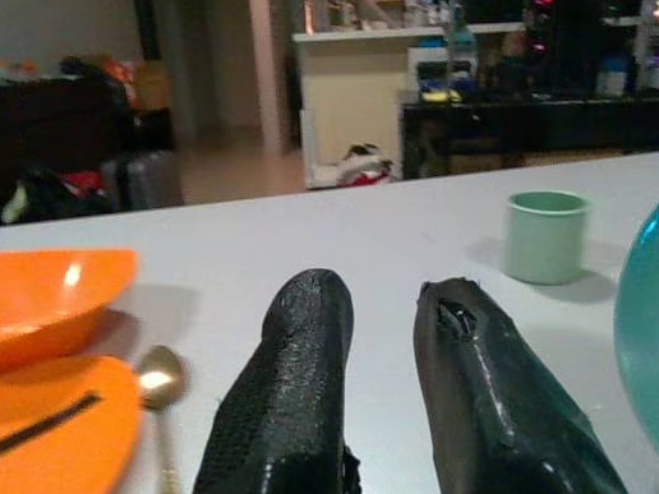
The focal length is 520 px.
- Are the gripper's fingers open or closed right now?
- Open
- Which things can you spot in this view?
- I can spot orange dishes, a spoon, a green cup, part of a teal object, two black gripper fingers and a cluttered room behind the table.
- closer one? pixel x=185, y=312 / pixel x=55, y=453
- Pixel x=55, y=453.
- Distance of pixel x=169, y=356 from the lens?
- Approximately 394 mm.
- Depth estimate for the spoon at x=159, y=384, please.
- Depth: 368 mm.
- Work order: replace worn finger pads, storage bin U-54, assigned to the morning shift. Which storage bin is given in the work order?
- U-54
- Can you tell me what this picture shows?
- It shows a robot gripper's view across a pale tabletop set with some colourful tableware, with a cluttered room in the background.
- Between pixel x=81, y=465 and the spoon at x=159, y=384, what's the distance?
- 72 mm or so.
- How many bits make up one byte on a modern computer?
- Eight bits
